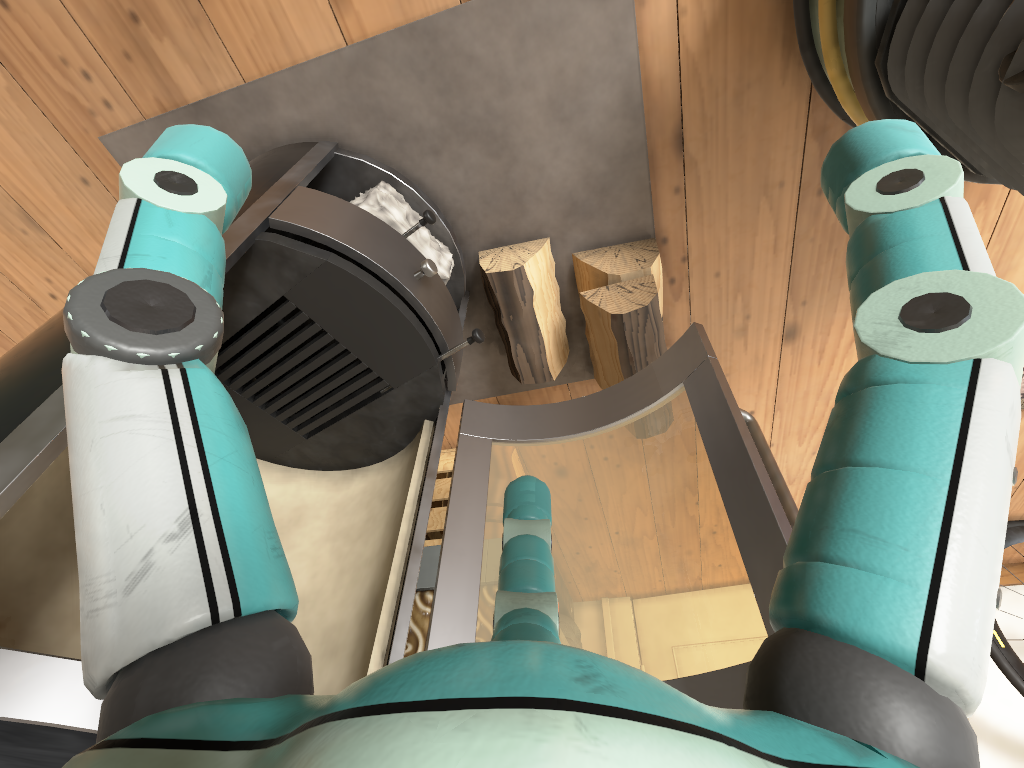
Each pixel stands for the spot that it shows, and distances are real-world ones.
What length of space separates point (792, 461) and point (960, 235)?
1.472m

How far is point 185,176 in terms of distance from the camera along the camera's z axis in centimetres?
8.9

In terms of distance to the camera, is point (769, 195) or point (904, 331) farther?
point (769, 195)

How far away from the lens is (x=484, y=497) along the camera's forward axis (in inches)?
24.09

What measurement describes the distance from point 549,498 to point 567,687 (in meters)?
0.157

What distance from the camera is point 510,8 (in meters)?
0.680

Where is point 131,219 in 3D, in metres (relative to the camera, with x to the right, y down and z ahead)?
(-0.061, -0.026, 0.077)

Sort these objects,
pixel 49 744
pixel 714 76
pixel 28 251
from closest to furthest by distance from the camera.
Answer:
pixel 49 744 → pixel 714 76 → pixel 28 251

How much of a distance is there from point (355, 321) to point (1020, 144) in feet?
2.227

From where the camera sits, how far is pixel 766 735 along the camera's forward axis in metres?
0.038

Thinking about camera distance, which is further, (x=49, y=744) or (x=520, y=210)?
(x=520, y=210)

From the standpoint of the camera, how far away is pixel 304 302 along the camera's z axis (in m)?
0.628

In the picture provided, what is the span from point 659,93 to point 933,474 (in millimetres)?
854

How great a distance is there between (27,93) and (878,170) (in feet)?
3.850

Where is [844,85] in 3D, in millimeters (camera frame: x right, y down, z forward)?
(405, -363, 587)

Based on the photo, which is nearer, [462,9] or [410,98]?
[462,9]

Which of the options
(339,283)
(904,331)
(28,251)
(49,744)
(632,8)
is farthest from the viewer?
(28,251)

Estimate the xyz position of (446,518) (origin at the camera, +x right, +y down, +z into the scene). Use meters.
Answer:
(-0.079, 0.162, 0.581)

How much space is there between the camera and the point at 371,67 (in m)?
0.734

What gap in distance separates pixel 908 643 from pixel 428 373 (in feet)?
2.232

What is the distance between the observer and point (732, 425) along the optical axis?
495mm

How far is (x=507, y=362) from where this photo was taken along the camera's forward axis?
1.124 meters

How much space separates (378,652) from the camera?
52.1 cm
